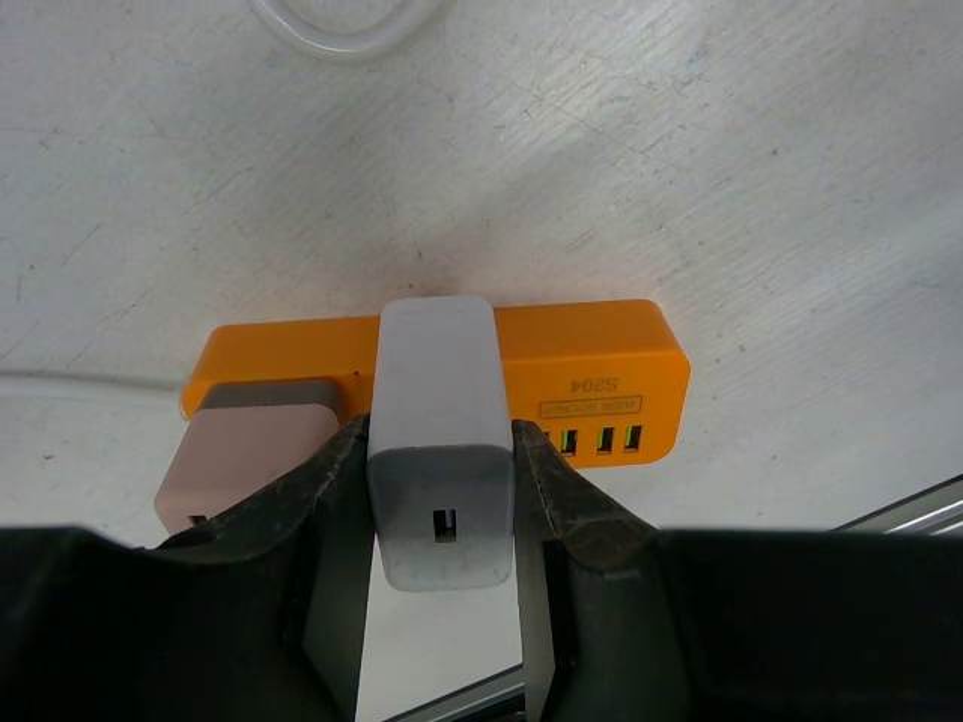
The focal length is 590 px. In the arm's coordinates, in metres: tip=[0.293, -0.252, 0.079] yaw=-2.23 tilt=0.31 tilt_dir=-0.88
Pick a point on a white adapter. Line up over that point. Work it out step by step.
White adapter: at (440, 435)
Spot straight below the gripper: (449, 433)
Offset right in the picture ≈ -0.001 m
Offset up in the picture ≈ 0.018 m
Picture right, in the arm's axes = (cos(yaw), sin(yaw)) = (cos(-2.23), sin(-2.23)) = (-0.612, -0.790)
Picture up, in the arm's axes = (-sin(yaw), cos(yaw)) = (0.790, -0.612)
Move = offset right * picture right + offset up * picture up = -0.001 * (-0.612, -0.790) + 0.018 * (0.790, -0.612) = (0.015, -0.010) m
Goal = tip + move = (0.293, -0.252) + (0.015, -0.010) = (0.308, -0.262) m
Length of the move = sqrt(0.015^2 + (-0.010)^2) = 0.018 m
Already lined up (within 0.02 m)? 0.018 < 0.02, so yes
